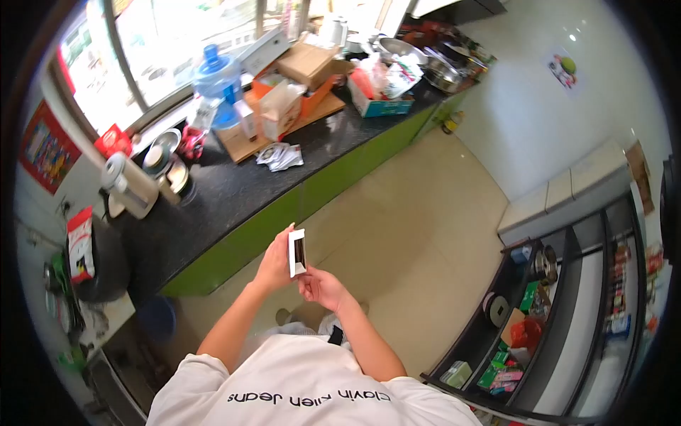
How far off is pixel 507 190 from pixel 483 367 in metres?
1.941

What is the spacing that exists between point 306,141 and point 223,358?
0.788m

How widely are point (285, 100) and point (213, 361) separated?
77.5 cm

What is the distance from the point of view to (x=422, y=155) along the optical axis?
2.006 meters

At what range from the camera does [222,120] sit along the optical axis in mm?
754

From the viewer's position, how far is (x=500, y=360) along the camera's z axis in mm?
819

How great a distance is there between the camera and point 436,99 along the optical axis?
1.419 m

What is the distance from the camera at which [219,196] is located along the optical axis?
2.242 ft

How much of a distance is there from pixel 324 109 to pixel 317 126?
8.8 centimetres

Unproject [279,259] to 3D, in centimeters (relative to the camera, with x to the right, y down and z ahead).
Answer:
(-14.1, 10.1, 43.5)

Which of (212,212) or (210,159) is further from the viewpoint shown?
(210,159)

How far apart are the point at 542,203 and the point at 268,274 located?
231.7cm

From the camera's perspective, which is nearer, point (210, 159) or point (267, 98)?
point (267, 98)

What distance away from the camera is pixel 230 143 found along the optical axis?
0.738 meters

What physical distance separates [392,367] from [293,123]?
86.3cm

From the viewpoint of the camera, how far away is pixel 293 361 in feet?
0.979

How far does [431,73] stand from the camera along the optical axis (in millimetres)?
1246

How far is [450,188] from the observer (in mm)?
1896

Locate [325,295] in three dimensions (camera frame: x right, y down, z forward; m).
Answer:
(-0.045, 0.183, 0.449)

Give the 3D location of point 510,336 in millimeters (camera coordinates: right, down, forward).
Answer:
(1015, 776, 889)
